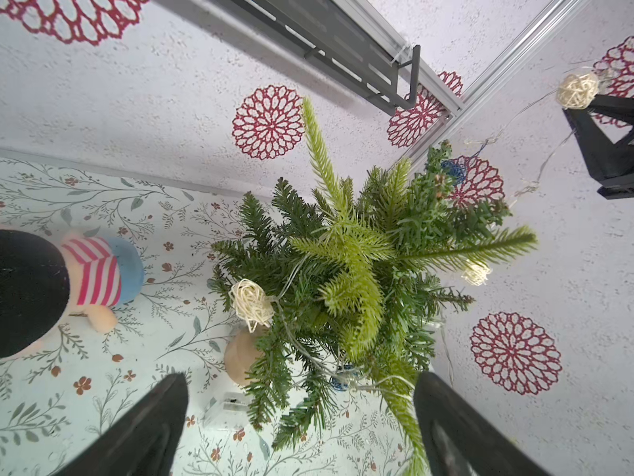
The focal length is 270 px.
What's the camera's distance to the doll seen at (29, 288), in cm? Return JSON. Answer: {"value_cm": 24.4}
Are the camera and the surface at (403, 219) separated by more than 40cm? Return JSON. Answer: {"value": false}
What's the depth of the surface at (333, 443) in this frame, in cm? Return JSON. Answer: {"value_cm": 42.2}
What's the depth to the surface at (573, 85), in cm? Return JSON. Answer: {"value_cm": 25.6}
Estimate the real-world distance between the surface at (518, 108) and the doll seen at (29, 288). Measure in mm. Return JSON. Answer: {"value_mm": 924}
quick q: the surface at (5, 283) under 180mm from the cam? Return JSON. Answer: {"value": false}
